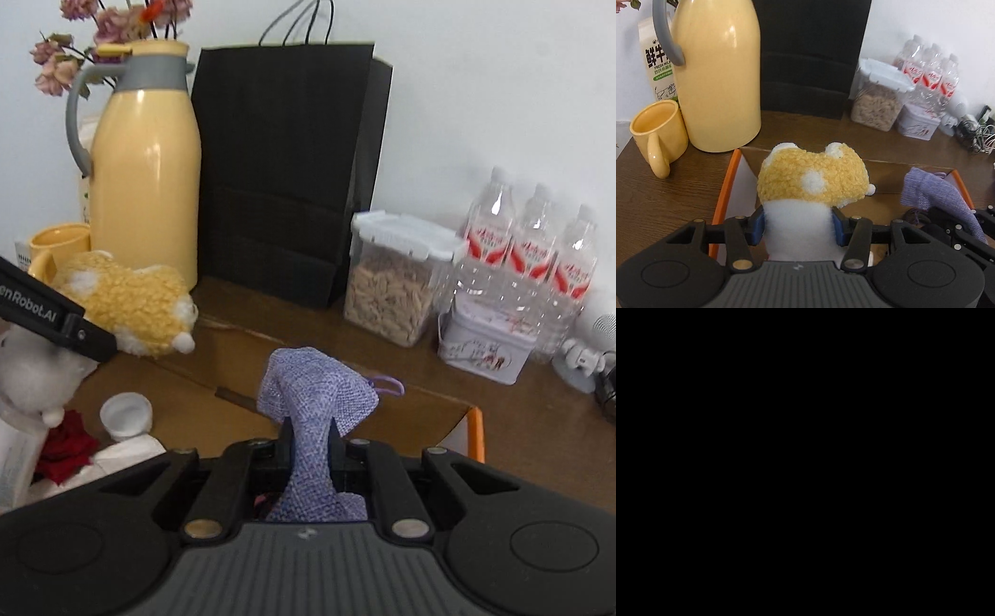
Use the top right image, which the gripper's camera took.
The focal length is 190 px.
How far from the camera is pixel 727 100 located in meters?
0.238

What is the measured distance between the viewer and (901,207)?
26.3 cm

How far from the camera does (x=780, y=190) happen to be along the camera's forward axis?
124 millimetres

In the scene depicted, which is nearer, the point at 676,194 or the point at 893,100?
the point at 676,194

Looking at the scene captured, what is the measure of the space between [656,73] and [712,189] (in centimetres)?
25.7

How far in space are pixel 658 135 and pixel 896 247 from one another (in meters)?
0.296

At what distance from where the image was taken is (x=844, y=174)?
0.140m

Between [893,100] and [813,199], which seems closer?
[813,199]

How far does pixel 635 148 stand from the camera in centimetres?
26.9

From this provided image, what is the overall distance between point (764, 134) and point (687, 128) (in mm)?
142

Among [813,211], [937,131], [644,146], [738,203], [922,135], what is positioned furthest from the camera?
[937,131]

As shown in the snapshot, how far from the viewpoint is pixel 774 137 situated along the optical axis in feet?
1.116

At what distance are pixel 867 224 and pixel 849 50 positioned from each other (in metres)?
0.310

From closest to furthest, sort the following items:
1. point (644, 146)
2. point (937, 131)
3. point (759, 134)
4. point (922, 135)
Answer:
point (644, 146) < point (759, 134) < point (922, 135) < point (937, 131)

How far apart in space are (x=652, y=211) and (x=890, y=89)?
17.91 inches

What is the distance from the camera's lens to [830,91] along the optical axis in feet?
1.198

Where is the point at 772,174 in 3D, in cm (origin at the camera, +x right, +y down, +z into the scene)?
(-2.3, 1.4, 12.9)

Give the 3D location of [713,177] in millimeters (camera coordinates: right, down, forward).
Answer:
(-136, 34, 258)

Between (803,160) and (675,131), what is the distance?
0.232 m

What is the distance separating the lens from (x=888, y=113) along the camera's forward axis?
0.366m

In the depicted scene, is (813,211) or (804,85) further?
(804,85)

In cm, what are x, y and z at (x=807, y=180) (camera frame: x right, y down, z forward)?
(0.2, 1.8, 12.6)

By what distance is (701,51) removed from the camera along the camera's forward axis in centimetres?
17.7
